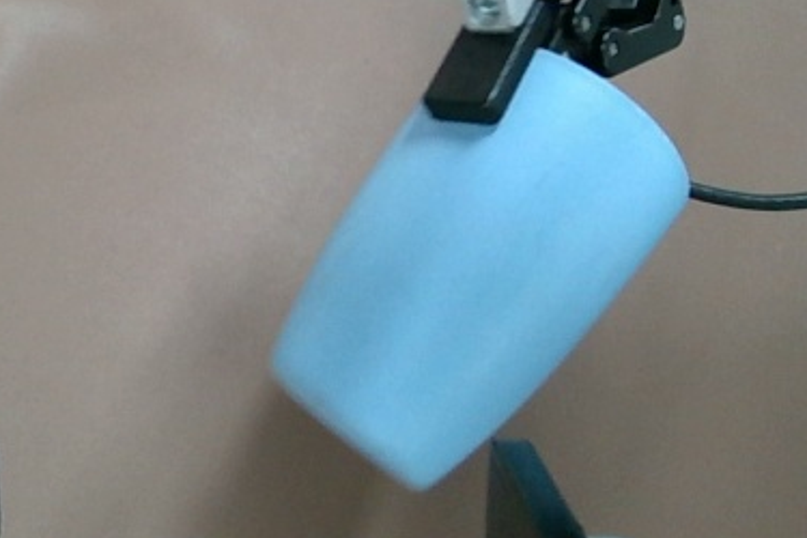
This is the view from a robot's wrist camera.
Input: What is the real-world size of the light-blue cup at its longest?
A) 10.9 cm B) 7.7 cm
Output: A)
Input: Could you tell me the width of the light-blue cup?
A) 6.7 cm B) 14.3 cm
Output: A)
